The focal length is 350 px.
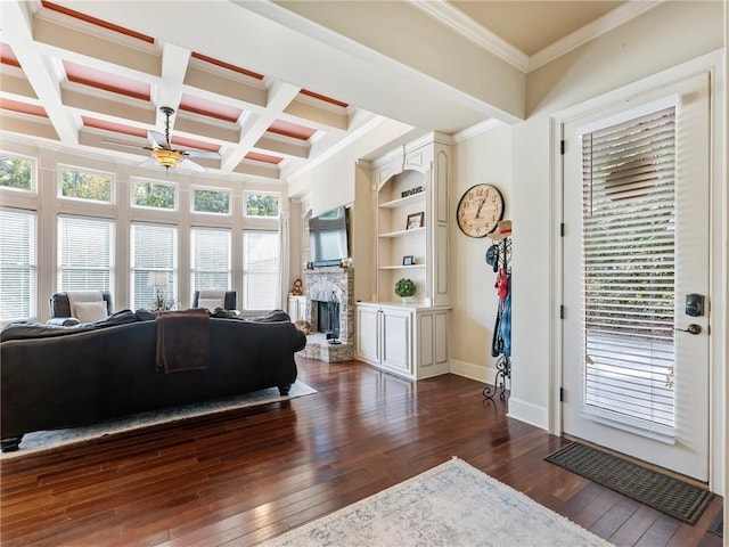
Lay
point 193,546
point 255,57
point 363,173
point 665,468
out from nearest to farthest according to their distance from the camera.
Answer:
point 193,546 → point 665,468 → point 255,57 → point 363,173

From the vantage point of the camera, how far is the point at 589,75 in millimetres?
2809

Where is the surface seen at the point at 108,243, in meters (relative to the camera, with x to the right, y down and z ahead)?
(-5.03, -0.59, 6.88)

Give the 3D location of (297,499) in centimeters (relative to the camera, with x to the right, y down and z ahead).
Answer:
(-40, 134, 207)

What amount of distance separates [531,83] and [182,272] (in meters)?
7.20

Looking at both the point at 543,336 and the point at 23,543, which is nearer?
the point at 23,543

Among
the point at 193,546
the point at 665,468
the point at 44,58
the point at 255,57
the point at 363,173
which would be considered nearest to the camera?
the point at 193,546

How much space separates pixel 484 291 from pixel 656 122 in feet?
7.91

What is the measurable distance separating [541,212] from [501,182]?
4.21 ft

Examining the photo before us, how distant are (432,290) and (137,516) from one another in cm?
369

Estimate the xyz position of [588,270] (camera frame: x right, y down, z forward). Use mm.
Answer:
(1775, -23, 2771)

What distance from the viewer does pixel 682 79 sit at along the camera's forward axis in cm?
230

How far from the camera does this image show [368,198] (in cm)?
581

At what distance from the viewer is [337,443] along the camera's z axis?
2.78m

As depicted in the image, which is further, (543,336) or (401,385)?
(401,385)

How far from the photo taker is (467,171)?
4652mm

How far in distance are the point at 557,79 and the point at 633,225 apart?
1.46 metres

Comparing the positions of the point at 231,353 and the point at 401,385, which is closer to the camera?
the point at 231,353

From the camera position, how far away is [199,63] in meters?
4.17

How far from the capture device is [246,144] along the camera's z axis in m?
6.07

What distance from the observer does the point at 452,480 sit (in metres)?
2.25

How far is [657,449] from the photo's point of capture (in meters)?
2.40

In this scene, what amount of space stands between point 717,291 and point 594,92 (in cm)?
170
